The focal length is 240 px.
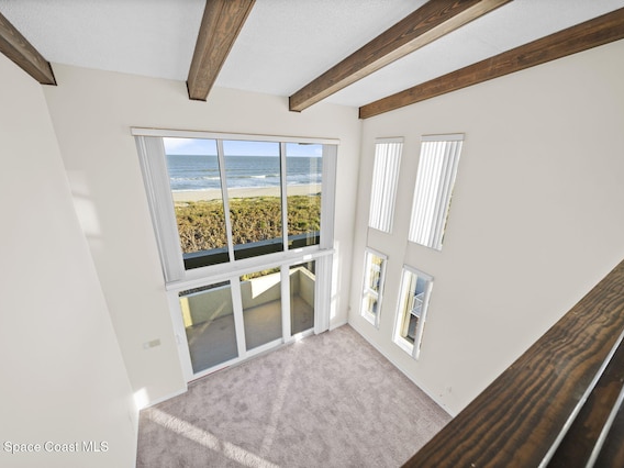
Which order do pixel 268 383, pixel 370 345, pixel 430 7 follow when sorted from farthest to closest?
pixel 370 345
pixel 268 383
pixel 430 7

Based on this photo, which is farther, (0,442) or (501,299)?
(501,299)

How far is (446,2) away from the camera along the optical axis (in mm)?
1348

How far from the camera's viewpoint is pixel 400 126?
3.26m

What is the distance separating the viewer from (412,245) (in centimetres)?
336

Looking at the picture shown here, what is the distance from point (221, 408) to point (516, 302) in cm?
370

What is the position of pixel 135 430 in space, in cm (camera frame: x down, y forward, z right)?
(234, 288, -210)

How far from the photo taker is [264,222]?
3.69 metres

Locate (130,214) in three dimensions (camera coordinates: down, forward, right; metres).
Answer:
(-0.21, 2.62, -1.97)

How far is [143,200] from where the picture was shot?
2.66m

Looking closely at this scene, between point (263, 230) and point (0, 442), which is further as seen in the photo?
point (263, 230)

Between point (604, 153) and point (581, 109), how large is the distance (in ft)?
1.22

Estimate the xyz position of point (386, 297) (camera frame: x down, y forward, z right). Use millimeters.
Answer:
(1009, 3882, 1178)

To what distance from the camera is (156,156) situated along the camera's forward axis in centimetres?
263

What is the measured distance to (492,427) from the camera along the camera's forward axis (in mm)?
381

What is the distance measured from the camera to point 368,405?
3.28 m

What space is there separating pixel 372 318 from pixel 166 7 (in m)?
4.53

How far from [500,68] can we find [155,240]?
12.7 feet

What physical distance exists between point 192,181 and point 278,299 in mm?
2318

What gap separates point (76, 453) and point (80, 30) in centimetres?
280

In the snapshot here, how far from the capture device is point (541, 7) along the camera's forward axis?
1.51 meters

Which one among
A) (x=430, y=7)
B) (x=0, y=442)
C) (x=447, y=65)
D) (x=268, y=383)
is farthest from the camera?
(x=268, y=383)

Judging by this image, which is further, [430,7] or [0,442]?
[430,7]
